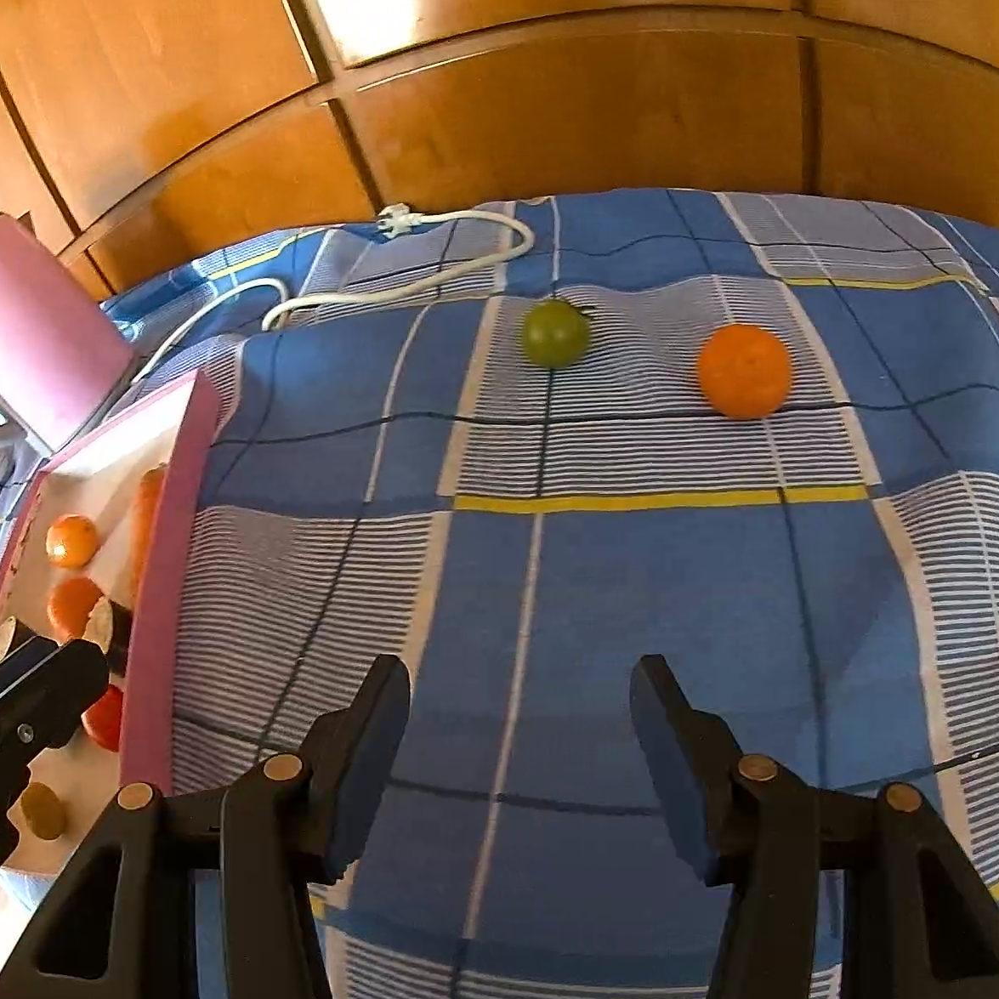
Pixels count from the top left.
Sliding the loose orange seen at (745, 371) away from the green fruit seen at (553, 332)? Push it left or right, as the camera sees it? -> right
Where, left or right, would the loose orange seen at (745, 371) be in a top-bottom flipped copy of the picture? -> right
